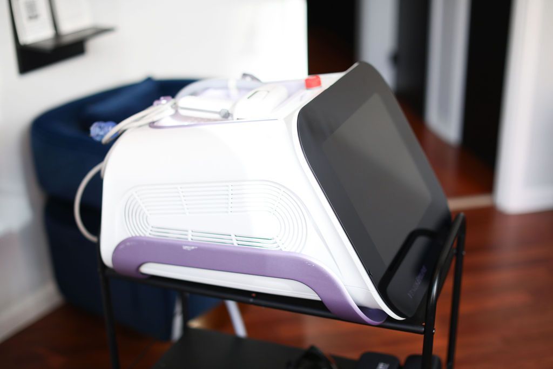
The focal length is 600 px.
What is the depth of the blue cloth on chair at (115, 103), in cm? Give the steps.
Endpoints: (79, 119), (160, 89)
True size ~ 29.4 cm
Size in the image = sqrt((160 - 79)**2 + (119 - 89)**2) = 86 px
Depth = focal length * true size / size in the image = 600 * 29.4 / 86 = 205.1 cm
